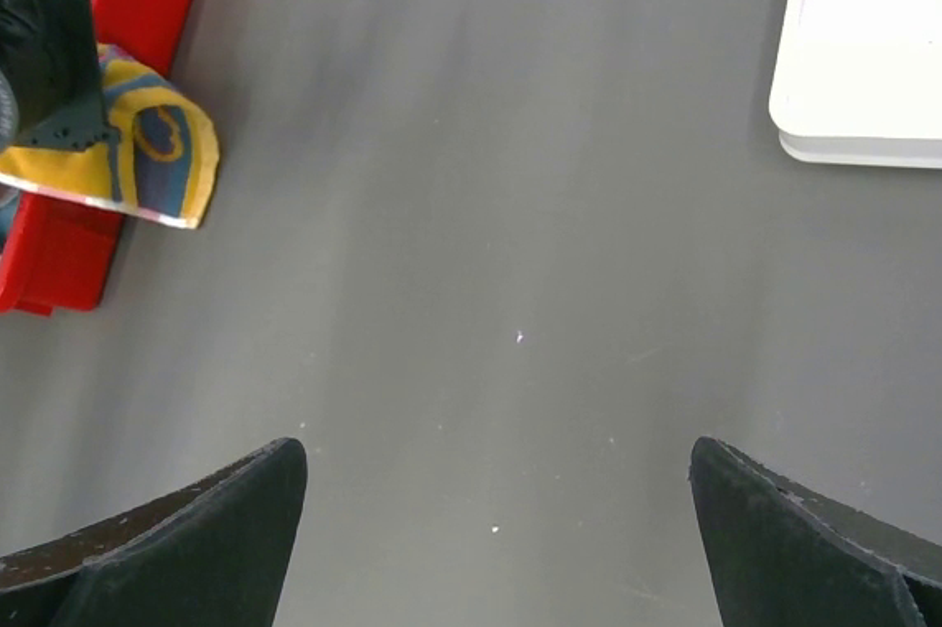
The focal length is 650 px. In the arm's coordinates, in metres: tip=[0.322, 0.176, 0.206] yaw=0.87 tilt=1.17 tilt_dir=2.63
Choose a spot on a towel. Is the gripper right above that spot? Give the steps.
Towel: at (153, 173)
Where the gripper would land: (653, 494)
Gap right in the image ~ -0.329 m
Gap up in the image ~ 0.222 m
Image right, in the arm's axes = (cos(yaw), sin(yaw)) = (cos(0.87), sin(0.87)) = (0.645, 0.764)
Image up, in the arm's axes = (-sin(yaw), cos(yaw)) = (-0.764, 0.645)
Move = gap right * image right + gap up * image up = -0.329 * (0.645, 0.764) + 0.222 * (-0.764, 0.645) = (-0.382, -0.108) m
Target = tip + move = (0.322, 0.176) + (-0.382, -0.108) = (-0.060, 0.068) m
Distance to move = sqrt((-0.382)**2 + (-0.108)**2) = 0.397 m
Lined up (within 0.02 m)? 0.397 >= 0.02, so no
